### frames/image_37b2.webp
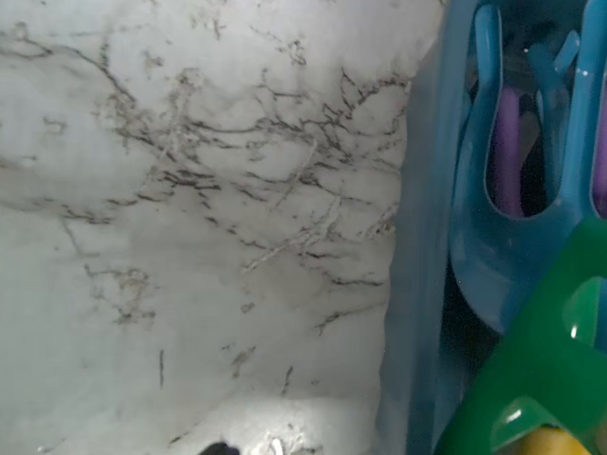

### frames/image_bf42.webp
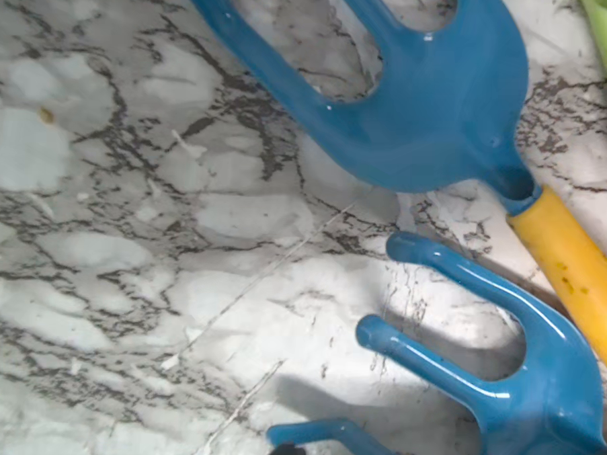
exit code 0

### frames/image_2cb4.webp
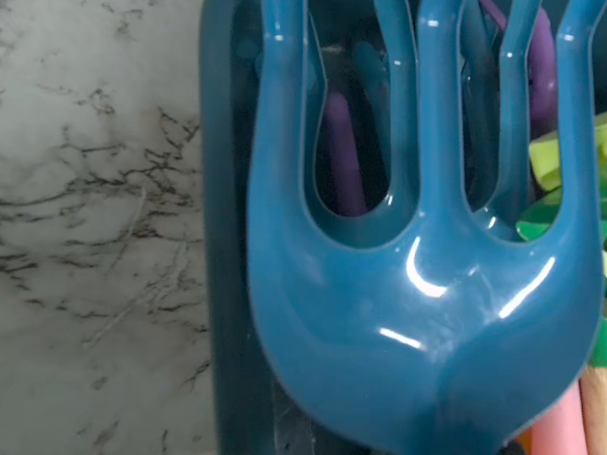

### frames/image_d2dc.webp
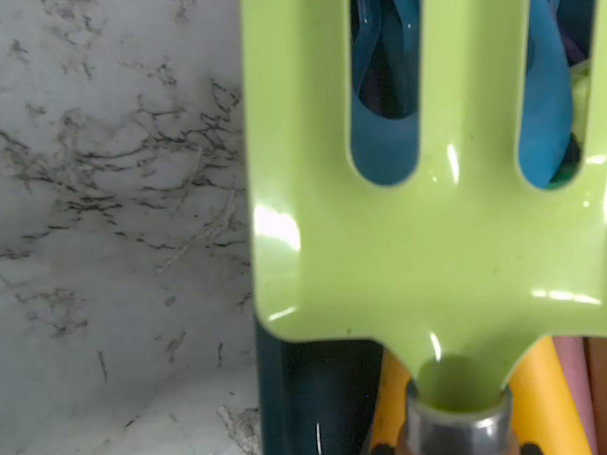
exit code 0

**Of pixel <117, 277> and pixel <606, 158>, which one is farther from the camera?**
pixel <117, 277>

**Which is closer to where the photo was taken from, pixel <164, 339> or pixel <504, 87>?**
pixel <504, 87>

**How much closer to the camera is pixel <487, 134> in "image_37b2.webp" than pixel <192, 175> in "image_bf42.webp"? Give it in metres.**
0.026

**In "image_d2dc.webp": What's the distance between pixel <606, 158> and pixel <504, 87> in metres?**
0.019

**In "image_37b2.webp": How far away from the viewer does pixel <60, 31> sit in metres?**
0.144

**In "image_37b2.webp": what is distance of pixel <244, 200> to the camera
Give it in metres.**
0.149

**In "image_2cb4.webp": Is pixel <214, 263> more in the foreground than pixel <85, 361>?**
yes

